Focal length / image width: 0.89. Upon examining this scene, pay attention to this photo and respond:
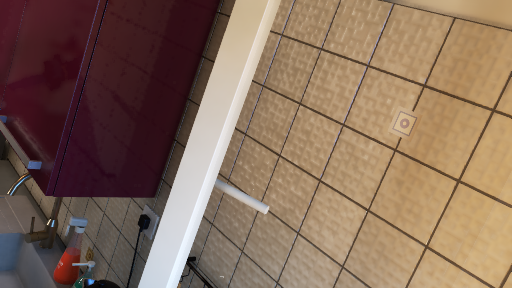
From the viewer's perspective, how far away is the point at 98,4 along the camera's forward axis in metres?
1.110

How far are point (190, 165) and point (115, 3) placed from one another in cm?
59.2

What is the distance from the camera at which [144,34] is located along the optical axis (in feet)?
3.996

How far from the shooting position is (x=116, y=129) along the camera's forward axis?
1279 millimetres

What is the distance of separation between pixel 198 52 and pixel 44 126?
18.85 inches

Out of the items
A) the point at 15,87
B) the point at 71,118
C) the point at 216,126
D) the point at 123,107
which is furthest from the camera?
the point at 15,87

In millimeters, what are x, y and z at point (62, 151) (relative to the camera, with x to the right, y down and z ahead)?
(-508, 20, 1203)

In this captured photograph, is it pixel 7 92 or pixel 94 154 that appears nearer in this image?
pixel 94 154

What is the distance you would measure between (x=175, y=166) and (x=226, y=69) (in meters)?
0.743

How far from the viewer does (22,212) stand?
2.000 meters

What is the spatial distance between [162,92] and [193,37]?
0.182 meters

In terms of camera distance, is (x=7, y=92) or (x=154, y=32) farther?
(x=7, y=92)

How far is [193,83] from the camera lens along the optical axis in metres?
1.382

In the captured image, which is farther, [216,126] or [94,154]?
[94,154]

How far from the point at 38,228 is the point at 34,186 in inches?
12.33

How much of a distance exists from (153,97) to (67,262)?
2.443 feet

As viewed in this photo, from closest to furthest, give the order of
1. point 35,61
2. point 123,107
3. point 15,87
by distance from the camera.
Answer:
point 123,107 → point 35,61 → point 15,87

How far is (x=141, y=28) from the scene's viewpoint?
1206 mm

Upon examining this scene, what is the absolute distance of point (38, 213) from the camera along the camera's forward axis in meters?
2.054

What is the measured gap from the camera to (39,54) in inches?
52.93

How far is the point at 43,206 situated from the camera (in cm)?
207.1

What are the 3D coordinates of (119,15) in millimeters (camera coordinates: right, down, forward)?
(-344, -324, 1153)

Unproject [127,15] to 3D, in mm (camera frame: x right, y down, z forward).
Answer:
(-327, -327, 1167)
